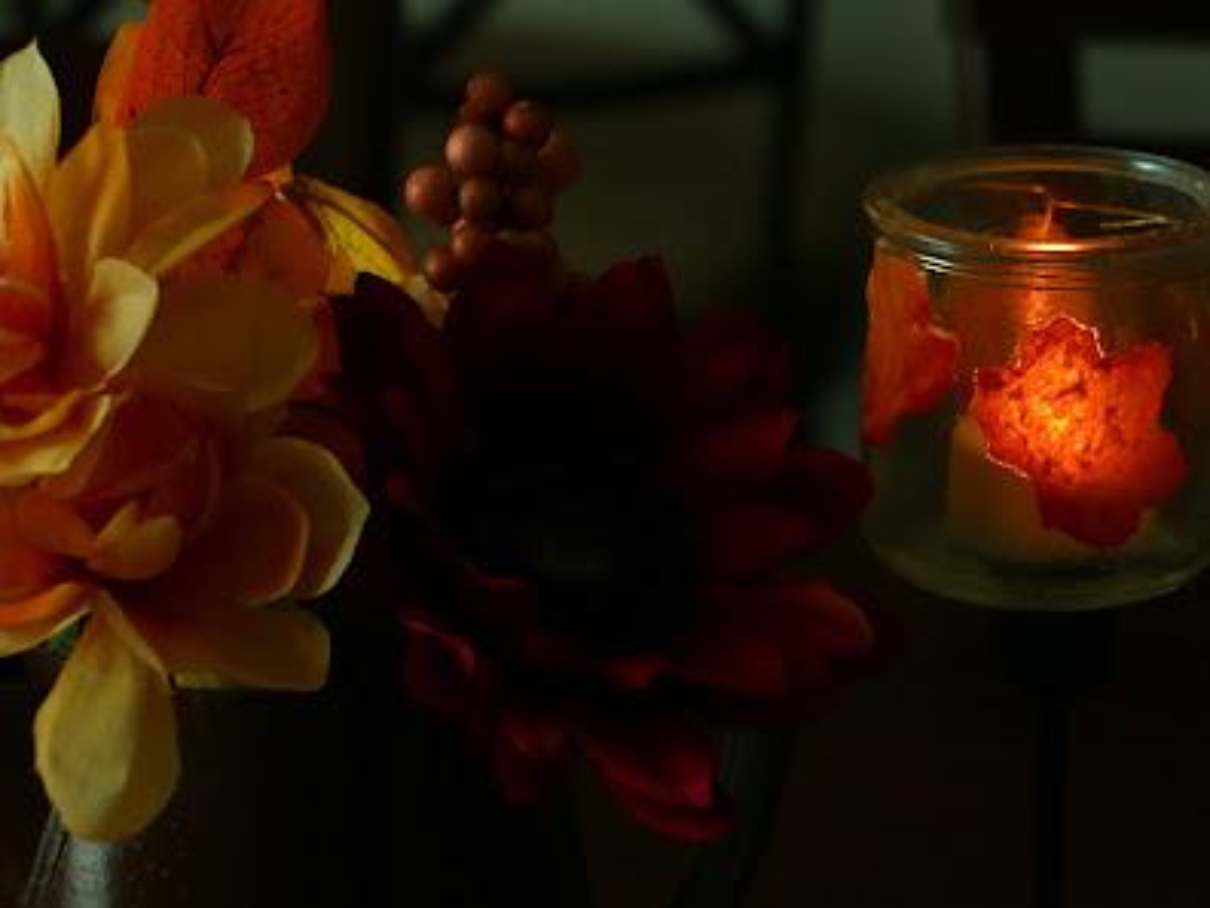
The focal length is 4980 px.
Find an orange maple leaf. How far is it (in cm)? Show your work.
Location: (1083, 429)
Opposite edges: (1022, 340), (1138, 527)
Span in the image = √((1138 - 1022)² + (527 - 340)²) = 220 px
Real span ≈ 4.1 cm
Distance from the camera = focal length × real span / span in the image = 4980 × 4.1 / 220 = 92.8 cm
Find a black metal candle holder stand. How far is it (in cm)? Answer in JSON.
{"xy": [1052, 698], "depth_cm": 98.1}
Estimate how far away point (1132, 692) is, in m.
1.293
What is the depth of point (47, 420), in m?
0.777
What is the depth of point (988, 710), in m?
1.284
